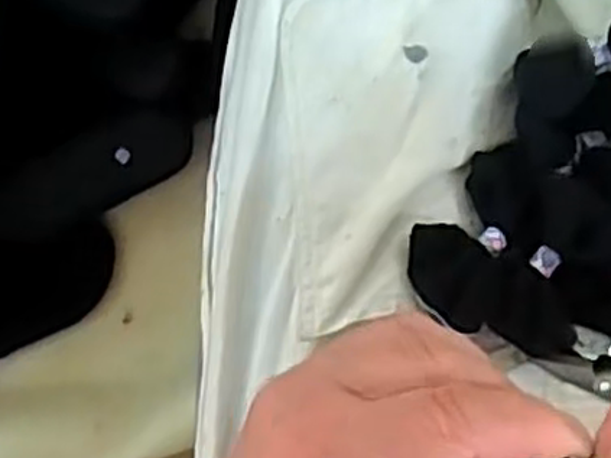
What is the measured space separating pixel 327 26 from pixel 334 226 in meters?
0.09

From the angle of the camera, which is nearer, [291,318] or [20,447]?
[291,318]

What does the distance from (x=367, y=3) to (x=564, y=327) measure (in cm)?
15.9

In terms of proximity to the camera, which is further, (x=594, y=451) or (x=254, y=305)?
(x=254, y=305)

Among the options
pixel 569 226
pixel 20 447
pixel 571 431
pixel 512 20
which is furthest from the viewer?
pixel 20 447

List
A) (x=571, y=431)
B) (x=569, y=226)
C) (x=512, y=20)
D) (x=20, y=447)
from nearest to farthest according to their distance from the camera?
1. (x=571, y=431)
2. (x=569, y=226)
3. (x=512, y=20)
4. (x=20, y=447)

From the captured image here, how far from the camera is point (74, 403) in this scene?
0.88 m

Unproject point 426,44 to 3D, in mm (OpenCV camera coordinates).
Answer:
(51, -78, 403)

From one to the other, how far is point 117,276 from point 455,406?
0.68m

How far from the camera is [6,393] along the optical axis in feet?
2.95

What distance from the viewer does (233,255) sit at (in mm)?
423

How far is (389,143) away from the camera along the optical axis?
40.5 centimetres

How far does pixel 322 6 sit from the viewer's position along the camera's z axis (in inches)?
16.20

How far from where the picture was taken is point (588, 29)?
41.5 cm

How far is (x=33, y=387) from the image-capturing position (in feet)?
2.94

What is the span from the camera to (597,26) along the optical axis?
1.350 feet

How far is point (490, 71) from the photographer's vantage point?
16.23 inches

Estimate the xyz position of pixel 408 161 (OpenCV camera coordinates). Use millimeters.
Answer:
(43, -28, 403)

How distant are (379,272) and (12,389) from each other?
23.41 inches

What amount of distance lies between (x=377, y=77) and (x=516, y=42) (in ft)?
0.23

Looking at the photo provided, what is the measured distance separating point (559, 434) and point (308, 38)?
0.22 metres

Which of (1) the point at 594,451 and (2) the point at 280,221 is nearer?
(1) the point at 594,451

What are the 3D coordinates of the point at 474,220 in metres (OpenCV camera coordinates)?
(0.071, -0.004, 0.402)
